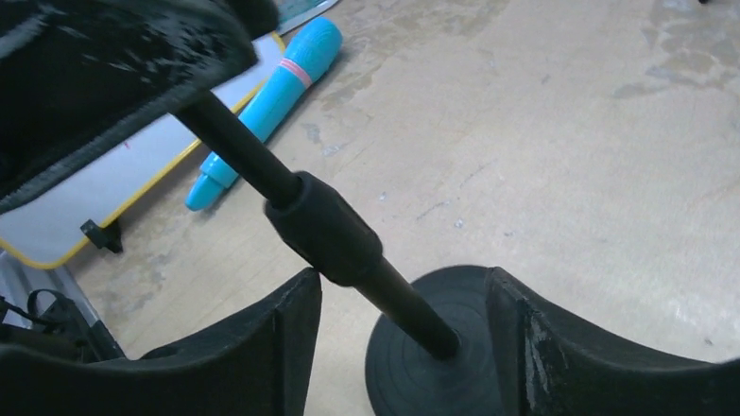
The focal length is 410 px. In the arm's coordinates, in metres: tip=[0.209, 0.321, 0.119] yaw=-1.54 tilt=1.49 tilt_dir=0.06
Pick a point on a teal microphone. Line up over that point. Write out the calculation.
Teal microphone: pixel (310, 54)
Going straight down, the gripper lands at: (404, 275)
Gap right in the image ~ -0.131 m
Gap up in the image ~ 0.308 m
Image right, in the arm's axes = (cos(yaw), sin(yaw)) = (cos(-1.54), sin(-1.54)) = (0.031, -1.000)
Image up, in the arm's axes = (-sin(yaw), cos(yaw)) = (1.000, 0.031)
Move = gap right * image right + gap up * image up = -0.131 * (0.031, -1.000) + 0.308 * (1.000, 0.031) = (0.304, 0.141) m
Target = tip + move = (0.209, 0.321) + (0.304, 0.141) = (0.513, 0.462) m
Length of the move = sqrt(0.304**2 + 0.141**2) = 0.335 m
Already lined up (within 0.02 m)? 0.335 >= 0.02, so no
